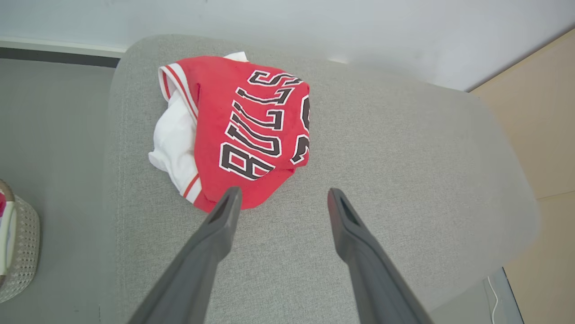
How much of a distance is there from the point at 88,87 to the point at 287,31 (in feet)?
1.772

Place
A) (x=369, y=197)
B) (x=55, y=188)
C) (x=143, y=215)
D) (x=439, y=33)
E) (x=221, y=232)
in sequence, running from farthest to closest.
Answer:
(x=439, y=33) → (x=55, y=188) → (x=369, y=197) → (x=143, y=215) → (x=221, y=232)

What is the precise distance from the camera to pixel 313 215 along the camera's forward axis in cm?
27.0

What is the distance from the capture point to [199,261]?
0.226 ft

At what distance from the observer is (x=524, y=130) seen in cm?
71.8

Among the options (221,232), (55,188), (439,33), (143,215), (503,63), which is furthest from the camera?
(503,63)

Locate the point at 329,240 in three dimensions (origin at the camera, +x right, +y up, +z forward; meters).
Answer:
(0.051, -0.074, 0.267)

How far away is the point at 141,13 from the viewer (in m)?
0.484

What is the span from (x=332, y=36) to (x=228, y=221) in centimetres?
68.3

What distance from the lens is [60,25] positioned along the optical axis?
18.63 inches

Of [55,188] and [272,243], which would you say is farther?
[55,188]

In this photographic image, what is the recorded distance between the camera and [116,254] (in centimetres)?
21.9

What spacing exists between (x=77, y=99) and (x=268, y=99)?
0.611 m

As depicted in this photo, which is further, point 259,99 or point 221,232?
point 259,99

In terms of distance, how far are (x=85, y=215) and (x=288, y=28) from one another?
664 millimetres

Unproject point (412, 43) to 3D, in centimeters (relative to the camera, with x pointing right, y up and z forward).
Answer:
(37.7, 40.9, 64.3)

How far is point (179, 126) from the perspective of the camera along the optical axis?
0.198 metres

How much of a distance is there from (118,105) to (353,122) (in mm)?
325

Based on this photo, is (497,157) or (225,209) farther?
(497,157)

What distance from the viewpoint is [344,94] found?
360 millimetres

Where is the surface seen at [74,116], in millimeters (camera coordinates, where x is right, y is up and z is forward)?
(-520, 154, 511)

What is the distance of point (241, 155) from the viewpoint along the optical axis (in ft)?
0.586

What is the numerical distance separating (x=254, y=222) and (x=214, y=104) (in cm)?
13.0
